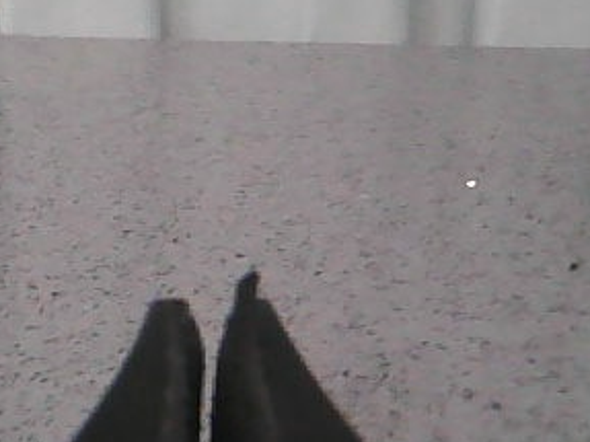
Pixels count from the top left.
What distance separates pixel (194, 350) from the camera? Give it in m. Number only.
0.100
distance camera pixel (282, 258)
Give it in m. Number only.
0.392
hey which is further back, pixel (167, 249) or pixel (574, 151)
pixel (574, 151)
